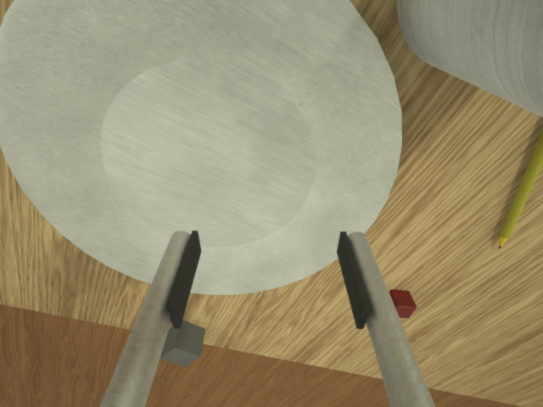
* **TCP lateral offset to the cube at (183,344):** left: 9.0 centimeters
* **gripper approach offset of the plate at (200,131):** 9.0 centimeters
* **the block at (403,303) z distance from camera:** 28.6 centimeters
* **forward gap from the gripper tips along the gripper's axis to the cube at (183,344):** 7.5 centimeters
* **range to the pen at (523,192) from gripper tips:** 21.8 centimeters
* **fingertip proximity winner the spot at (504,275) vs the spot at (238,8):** the spot at (238,8)
